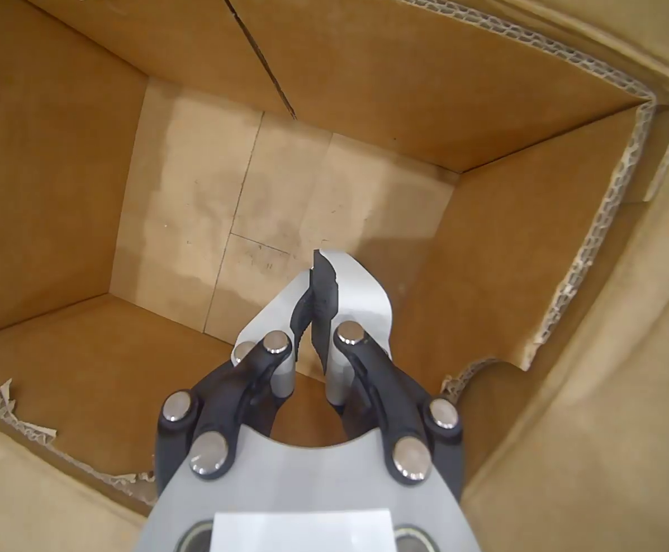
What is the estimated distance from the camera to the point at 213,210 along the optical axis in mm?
240

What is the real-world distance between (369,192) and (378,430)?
0.629 ft

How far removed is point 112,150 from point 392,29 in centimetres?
25.0

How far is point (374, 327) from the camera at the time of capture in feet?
0.31

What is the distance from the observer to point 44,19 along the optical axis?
0.411 ft

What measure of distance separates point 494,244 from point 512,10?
0.09 metres

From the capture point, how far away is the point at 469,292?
0.454 ft

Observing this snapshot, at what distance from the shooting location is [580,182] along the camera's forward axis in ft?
0.29

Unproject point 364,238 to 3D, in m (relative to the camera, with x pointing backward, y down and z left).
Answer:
(-0.232, -0.032, -0.023)

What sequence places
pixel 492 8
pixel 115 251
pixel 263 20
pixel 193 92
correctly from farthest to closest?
pixel 115 251
pixel 193 92
pixel 263 20
pixel 492 8

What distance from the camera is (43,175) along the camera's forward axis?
6.54 inches

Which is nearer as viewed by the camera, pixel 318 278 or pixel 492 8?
pixel 492 8

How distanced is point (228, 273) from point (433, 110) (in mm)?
211

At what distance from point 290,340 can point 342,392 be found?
0.082ft

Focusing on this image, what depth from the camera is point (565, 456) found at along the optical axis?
8.0cm

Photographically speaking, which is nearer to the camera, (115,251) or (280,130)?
(280,130)

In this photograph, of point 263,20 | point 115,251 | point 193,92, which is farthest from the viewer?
point 115,251

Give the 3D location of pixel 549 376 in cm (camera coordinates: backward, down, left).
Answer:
(-8.3, 3.1, -6.6)

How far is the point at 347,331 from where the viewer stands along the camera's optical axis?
87 millimetres

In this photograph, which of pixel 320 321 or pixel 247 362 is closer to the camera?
pixel 247 362

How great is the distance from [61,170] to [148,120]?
8.5cm

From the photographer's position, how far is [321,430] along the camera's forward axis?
214 millimetres

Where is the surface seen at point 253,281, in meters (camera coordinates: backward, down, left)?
(-0.251, 0.005, 0.079)
